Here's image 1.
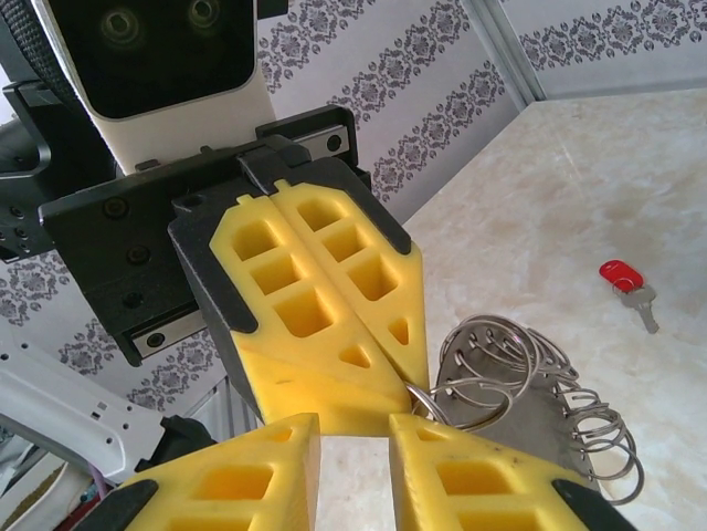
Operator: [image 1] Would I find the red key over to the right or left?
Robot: Right.
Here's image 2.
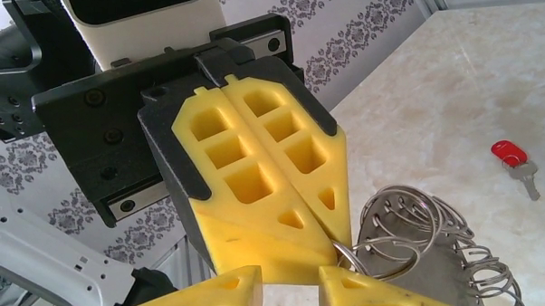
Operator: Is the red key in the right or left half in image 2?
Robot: Right.
